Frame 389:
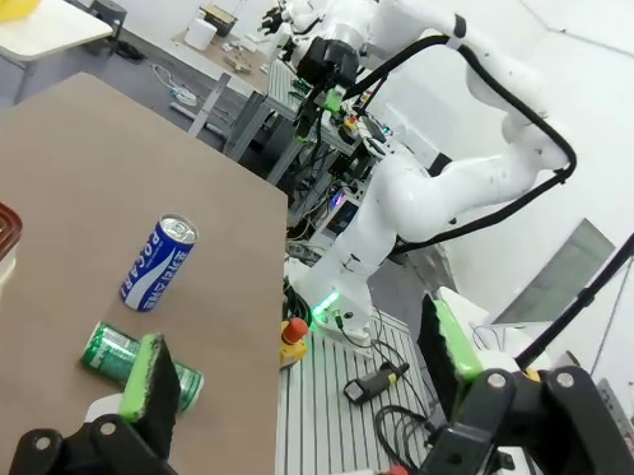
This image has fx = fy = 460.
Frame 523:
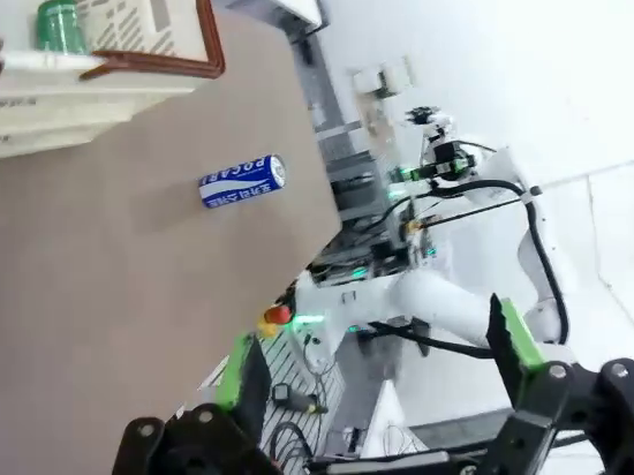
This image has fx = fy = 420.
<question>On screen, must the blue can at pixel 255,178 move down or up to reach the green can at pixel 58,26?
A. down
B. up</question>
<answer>B. up</answer>
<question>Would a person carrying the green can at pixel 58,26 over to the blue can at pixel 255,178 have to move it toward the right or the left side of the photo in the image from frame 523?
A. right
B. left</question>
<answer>A. right</answer>
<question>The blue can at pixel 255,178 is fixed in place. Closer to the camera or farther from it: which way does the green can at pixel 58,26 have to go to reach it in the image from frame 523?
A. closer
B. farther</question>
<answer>B. farther</answer>
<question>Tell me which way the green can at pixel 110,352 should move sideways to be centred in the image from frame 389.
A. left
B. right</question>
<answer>B. right</answer>
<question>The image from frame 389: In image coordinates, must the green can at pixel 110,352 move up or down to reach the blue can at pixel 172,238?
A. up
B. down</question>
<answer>A. up</answer>
